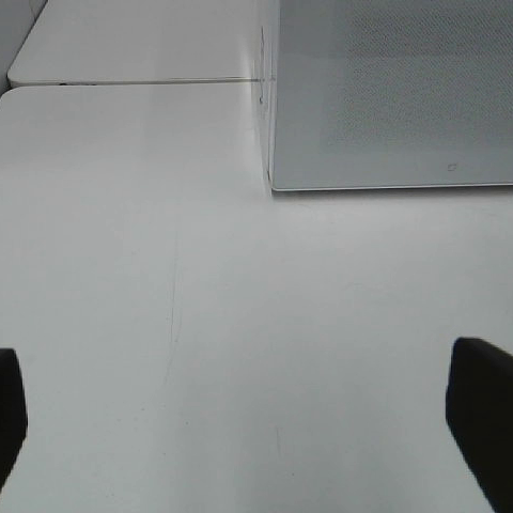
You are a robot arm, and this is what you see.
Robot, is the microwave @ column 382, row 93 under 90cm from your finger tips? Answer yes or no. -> Yes.
